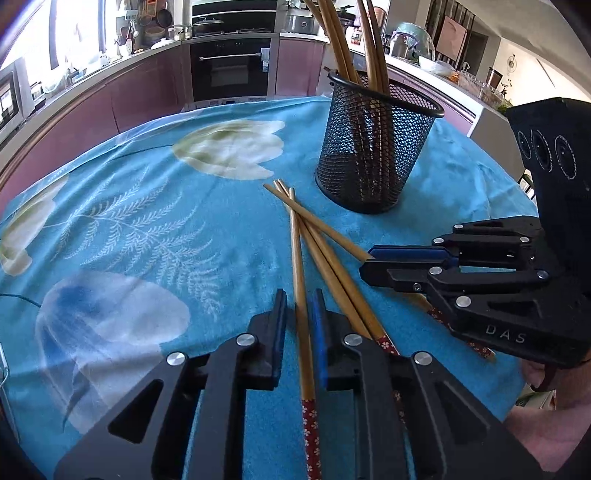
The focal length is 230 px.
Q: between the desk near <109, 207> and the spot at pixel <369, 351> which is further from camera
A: The desk near <109, 207>
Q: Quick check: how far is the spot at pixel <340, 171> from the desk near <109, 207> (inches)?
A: Around 7.9 in
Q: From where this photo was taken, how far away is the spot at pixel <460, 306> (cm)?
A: Around 7.3 cm
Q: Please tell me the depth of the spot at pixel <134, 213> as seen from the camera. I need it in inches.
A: Around 5.9 in
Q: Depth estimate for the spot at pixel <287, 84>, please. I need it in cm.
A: Around 187.3 cm
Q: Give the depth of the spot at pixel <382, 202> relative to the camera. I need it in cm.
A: Around 17.2 cm
